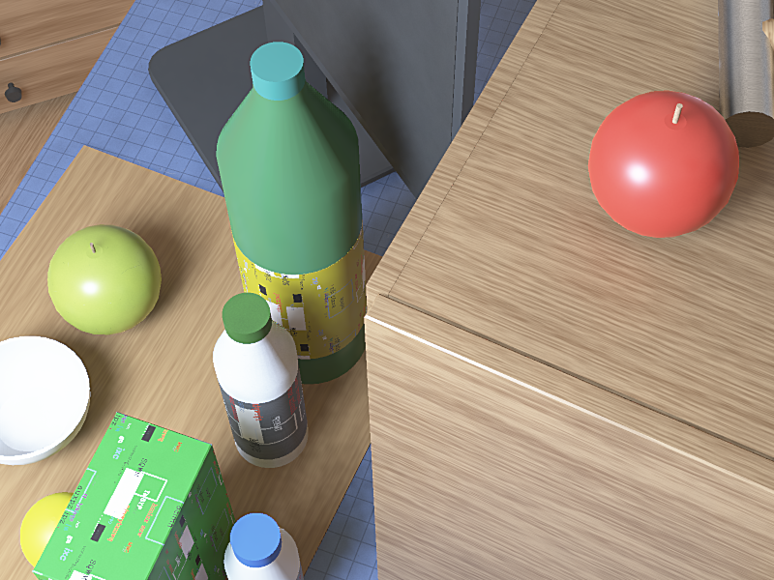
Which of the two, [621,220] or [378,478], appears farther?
[378,478]

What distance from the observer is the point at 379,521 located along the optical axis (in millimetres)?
769

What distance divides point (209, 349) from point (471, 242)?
436 millimetres

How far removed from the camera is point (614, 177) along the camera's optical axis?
21.52 inches

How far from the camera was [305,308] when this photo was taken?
86.4 centimetres

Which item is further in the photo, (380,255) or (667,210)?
(380,255)

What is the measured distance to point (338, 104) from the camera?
1088 mm

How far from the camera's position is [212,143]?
3.502ft

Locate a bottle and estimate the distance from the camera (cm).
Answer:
(298, 211), 76.6 cm

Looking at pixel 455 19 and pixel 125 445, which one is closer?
pixel 455 19

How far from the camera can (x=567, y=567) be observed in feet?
2.251

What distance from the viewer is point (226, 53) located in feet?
3.674

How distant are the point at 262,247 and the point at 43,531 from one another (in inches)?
9.51

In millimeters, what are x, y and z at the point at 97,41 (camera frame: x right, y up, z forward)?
(-470, 404, 2059)

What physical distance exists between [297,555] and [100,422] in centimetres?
22.6

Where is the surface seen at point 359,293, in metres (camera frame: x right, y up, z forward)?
(-0.019, -0.002, 0.896)

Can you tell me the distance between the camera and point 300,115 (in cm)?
73.5

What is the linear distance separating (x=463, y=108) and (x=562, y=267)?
0.602 ft
